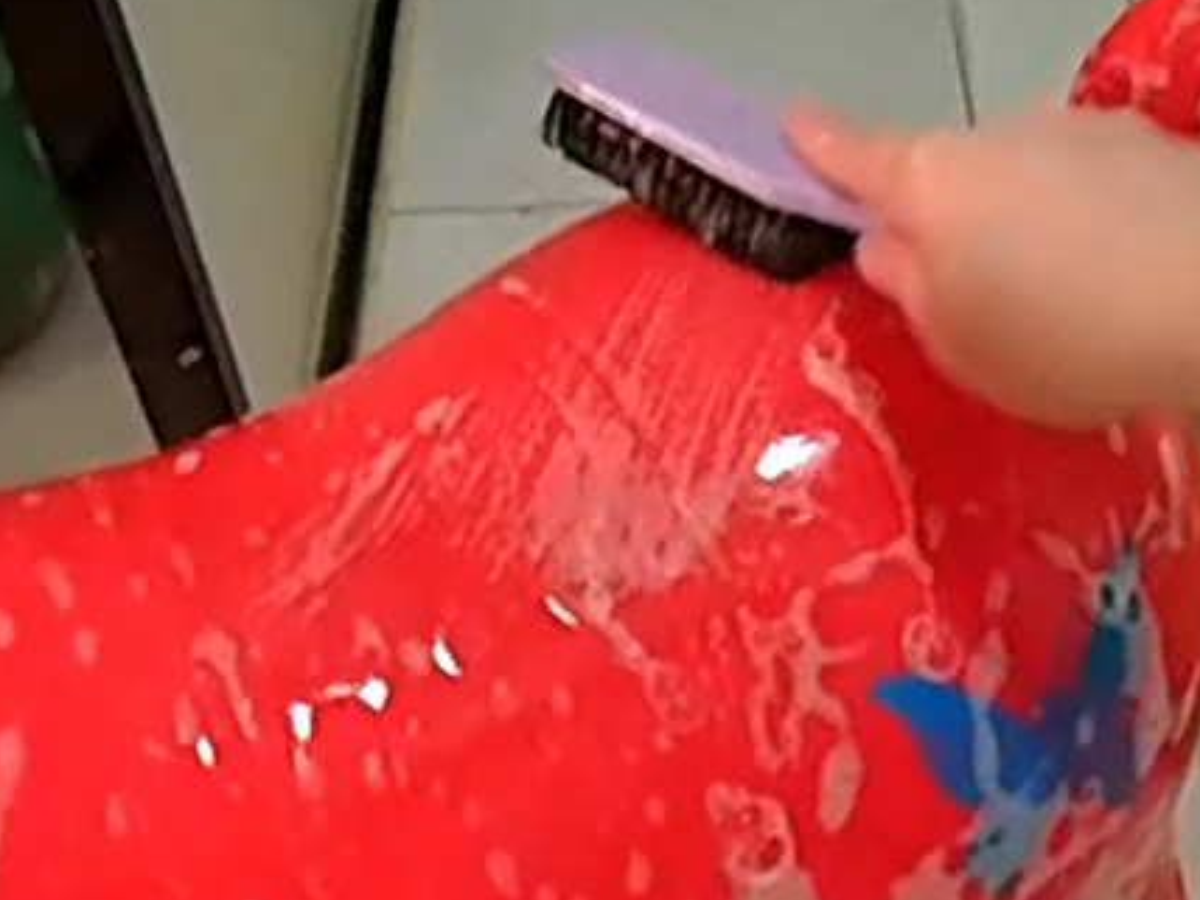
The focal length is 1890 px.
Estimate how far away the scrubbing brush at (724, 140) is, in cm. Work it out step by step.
Opposite edges: (548, 59), (854, 250)
Physical size parallel to the image plane ≈ 9.6 cm
Size in the image = √((854 − 548)² + (250 − 59)²) = 361 px
Depth = focal length × physical size / size in the image = 1890 × 9.6 / 361 = 50.3 cm
